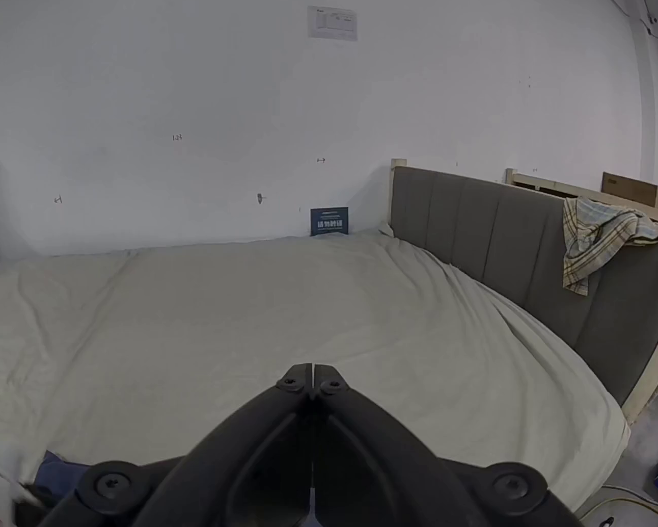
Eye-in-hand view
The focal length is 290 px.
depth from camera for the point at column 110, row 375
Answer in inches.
17
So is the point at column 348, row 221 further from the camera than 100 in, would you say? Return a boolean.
False
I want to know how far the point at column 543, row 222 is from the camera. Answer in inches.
20
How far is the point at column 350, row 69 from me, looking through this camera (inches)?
43
